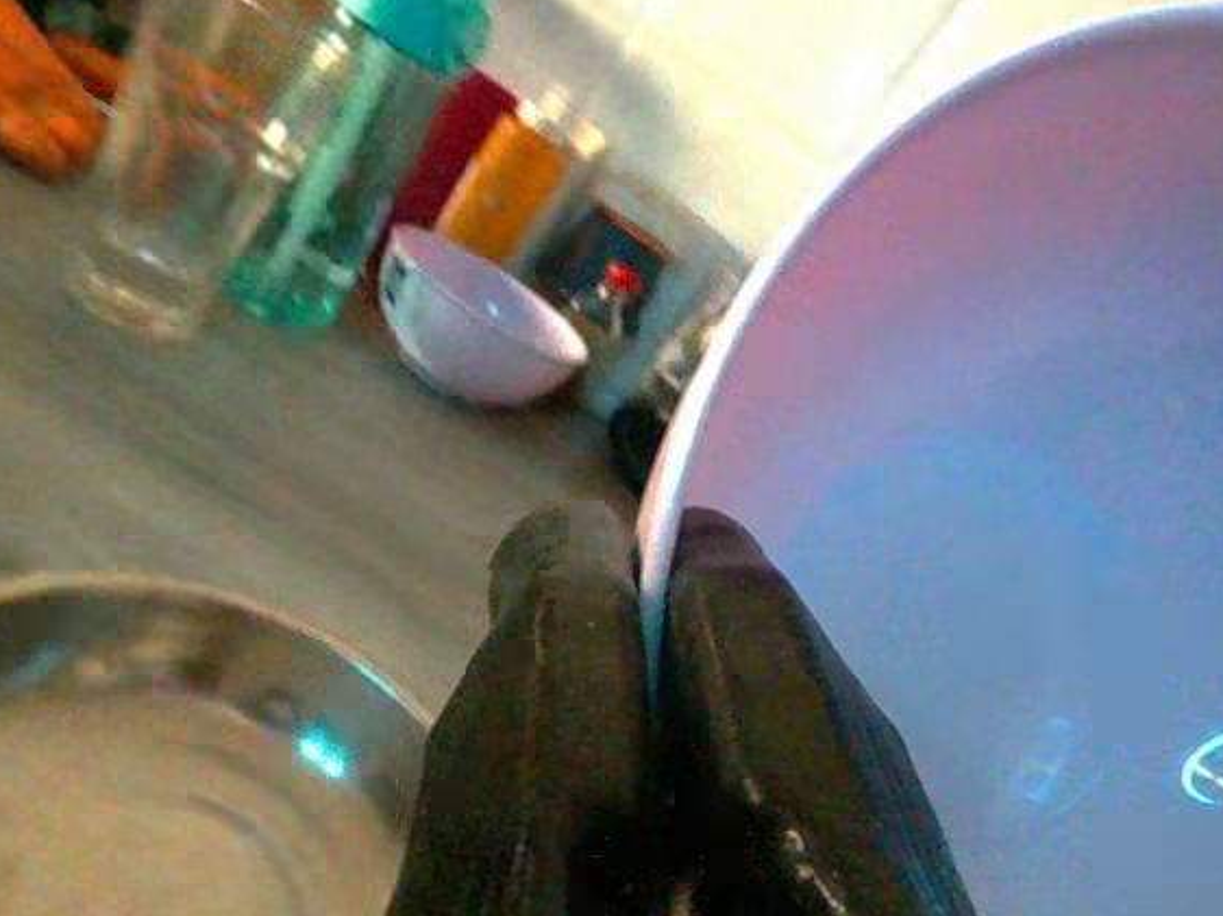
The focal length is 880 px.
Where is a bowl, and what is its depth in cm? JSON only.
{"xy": [479, 338], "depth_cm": 49.1}
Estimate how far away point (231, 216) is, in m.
0.370
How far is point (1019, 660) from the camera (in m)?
0.133
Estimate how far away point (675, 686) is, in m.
0.070
